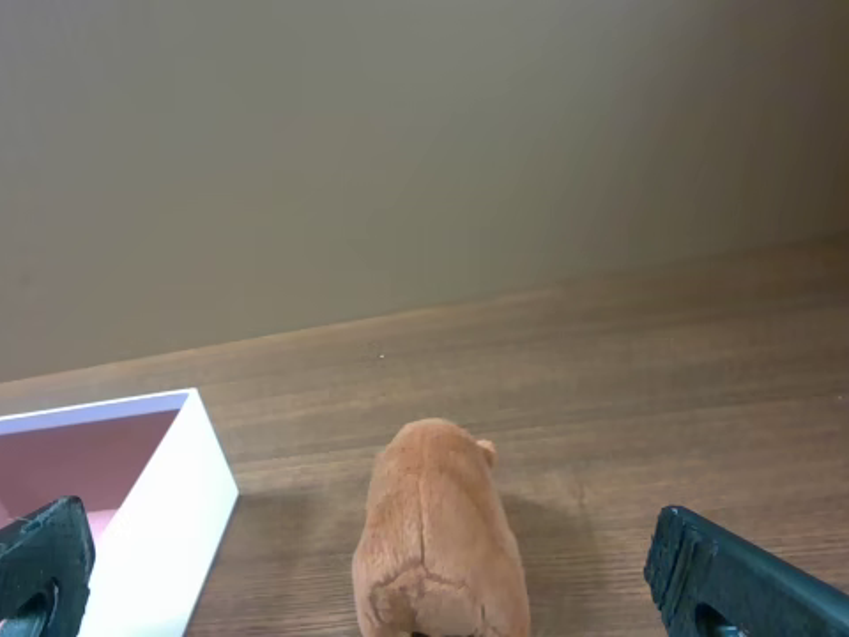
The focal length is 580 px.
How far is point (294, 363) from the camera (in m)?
0.579
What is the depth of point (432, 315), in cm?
61.2
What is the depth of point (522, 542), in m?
0.321
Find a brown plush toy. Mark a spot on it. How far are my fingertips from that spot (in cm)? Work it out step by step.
Where the fingertips would meet: pixel (379, 527), depth ~ 9.5 cm
Brown plush toy: pixel (439, 568), depth ~ 24.3 cm
Forward = object depth - fingertip depth = 24.3 - 9.5 = 14.8 cm
Right of the fingertips ~ 2.5 cm
Down from the fingertips ~ 7.2 cm
Total distance = sqrt(forward**2 + right**2 + down**2) = sqrt(14.8**2 + 2.5**2 + 7.2**2) = 16.6 cm
